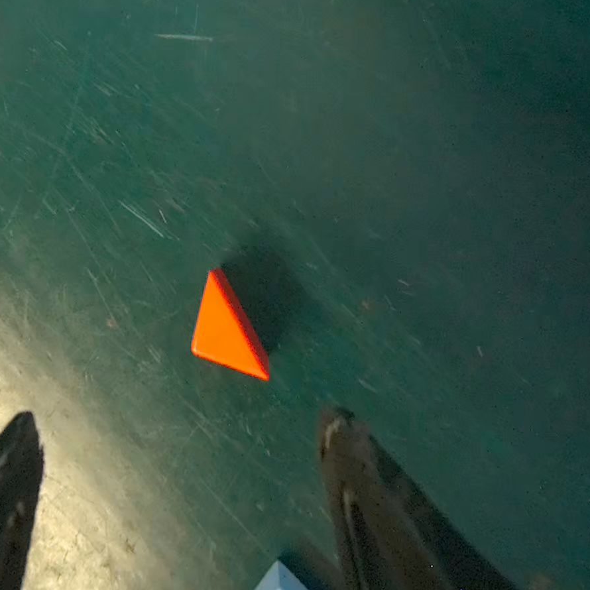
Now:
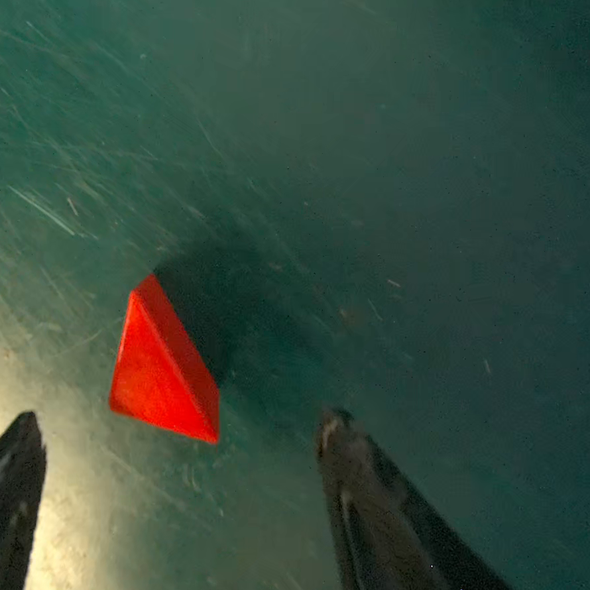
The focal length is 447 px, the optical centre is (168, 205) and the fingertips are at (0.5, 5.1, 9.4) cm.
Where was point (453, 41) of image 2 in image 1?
[450, 102]
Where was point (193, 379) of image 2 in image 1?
[250, 339]
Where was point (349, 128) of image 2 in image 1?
[369, 165]
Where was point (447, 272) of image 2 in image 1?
[447, 275]
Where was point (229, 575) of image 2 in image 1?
[273, 503]
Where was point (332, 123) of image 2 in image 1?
[356, 161]
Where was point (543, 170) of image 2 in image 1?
[523, 200]
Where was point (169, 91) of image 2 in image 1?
[235, 135]
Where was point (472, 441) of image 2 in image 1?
[469, 410]
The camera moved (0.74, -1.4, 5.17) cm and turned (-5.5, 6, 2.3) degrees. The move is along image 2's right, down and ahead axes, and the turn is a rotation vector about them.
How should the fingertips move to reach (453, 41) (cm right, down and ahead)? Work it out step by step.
Match in image 1: (450, 102)
Lens distortion: small
Without the rotation = (450, 102) rotated by (5.5, -6, -2.3) degrees = (390, 53)
Parallax in x = 390 − 453 = -63 px
Pixels from centre = 390 − 168 = 222 px
Depth = (focal length × move right − pixels from centre × move ahead) / parallax = (447 × 0.74 − 222 × 5.17) / (-63) = (330.78 − 1147.74) / (-63) = -816.96 / (-63) = 13.0 cm
Right of the camera ≈ 8.3 cm
Down from the camera ≈ -4.4 cm
Offset = (right, down, depth) − fingertips = (8.3, -4.4, 13.0) − (0.5, 5.1, 9.4) = (7.8, -9.5, 3.6) cm
Would the fingertips close on that exact spot? no
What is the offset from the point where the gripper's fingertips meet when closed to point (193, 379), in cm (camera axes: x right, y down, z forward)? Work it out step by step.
Match in image 1: (250, 339)
Lens distortion: small
Without the rotation = (250, 339) rotated by (5.5, -6, -2.3) degrees = (205, 290)
Parallax in y = 290 − 379 = -89 px
Pixels from centre = 290 − 205 = 85 px
Depth = (focal length × move down − pixels from centre × move ahead) / parallax = (447 × (-1.4) − 85 × 5.17) / (-89) = (-625.8 − 439.45) / (-89) = -1065.25 / (-89) = 12.0 cm
Right of the camera ≈ 0.7 cm
Down from the camera ≈ 4.3 cm
Offset = (right, down, depth) − fingertips = (0.7, 4.3, 12.0) − (0.5, 5.1, 9.4) = (0.2, -0.8, 2.6) cm
Would the fingertips close on that exact spot? no
